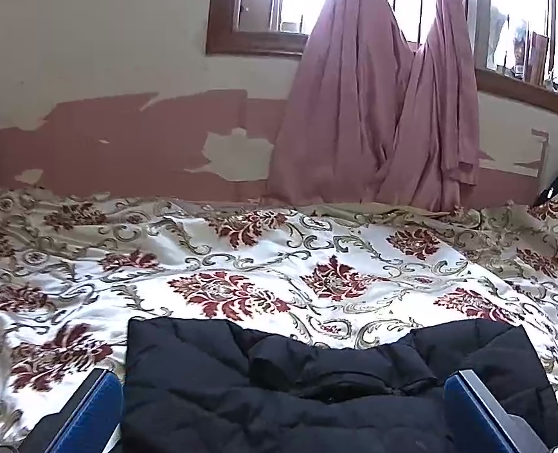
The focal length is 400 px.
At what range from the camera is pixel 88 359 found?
442mm

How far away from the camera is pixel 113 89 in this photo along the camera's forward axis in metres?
1.129

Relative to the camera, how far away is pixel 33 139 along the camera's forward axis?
3.775ft

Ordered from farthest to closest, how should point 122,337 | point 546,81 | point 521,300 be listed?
1. point 546,81
2. point 521,300
3. point 122,337

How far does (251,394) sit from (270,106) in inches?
38.14

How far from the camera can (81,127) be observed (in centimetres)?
115.8

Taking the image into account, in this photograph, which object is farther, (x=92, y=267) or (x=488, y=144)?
(x=488, y=144)

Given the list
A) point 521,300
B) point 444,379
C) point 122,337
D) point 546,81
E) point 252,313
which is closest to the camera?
point 444,379

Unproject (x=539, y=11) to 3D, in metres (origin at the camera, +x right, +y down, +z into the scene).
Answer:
(0.993, -0.865, 1.126)

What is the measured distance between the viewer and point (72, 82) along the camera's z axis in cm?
110.6

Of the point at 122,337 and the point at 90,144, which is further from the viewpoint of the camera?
the point at 90,144

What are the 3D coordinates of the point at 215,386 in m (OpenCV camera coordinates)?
(-0.063, 0.156, 0.363)

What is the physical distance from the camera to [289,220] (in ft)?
3.189

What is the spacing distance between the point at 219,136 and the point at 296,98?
0.863ft

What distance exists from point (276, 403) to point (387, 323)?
28.6 cm

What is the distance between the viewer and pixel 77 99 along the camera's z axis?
3.697 feet

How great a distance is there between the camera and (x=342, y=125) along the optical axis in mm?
1149

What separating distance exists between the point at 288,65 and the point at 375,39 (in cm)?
27.4

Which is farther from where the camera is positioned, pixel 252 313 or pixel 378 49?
pixel 378 49

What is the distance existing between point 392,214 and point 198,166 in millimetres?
615

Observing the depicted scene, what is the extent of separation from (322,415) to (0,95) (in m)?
1.408

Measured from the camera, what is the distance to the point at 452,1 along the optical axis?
3.493ft

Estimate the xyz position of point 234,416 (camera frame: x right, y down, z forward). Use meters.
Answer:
(-0.042, 0.175, 0.337)
